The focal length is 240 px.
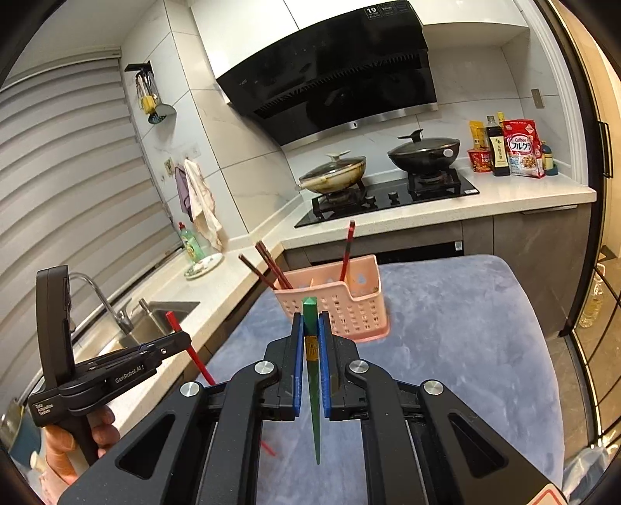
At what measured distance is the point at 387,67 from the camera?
2.448 ft

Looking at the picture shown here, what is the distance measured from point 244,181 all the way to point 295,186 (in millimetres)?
466

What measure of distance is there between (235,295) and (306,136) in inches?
37.12

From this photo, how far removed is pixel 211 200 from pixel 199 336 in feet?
2.074

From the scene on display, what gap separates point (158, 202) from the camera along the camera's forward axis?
1.057 metres

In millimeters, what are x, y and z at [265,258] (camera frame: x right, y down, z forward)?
(-88, -4, 454)

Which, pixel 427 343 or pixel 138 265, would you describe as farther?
pixel 138 265

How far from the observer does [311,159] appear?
1322mm

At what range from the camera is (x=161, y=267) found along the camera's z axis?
105.2 centimetres

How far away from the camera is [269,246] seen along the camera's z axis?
3.060ft

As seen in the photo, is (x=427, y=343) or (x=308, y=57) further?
(x=308, y=57)

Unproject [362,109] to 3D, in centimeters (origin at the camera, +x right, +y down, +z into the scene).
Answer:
(24.8, -74.4, 99.4)

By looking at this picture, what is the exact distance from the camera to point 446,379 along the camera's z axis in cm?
29.5

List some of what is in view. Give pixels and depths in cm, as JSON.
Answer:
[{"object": "green chopstick", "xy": [309, 310], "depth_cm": 11.5}]

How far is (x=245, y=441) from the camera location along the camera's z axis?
4.5 cm

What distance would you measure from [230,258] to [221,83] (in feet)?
2.701

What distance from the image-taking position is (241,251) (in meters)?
1.001

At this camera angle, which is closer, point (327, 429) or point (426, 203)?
point (327, 429)
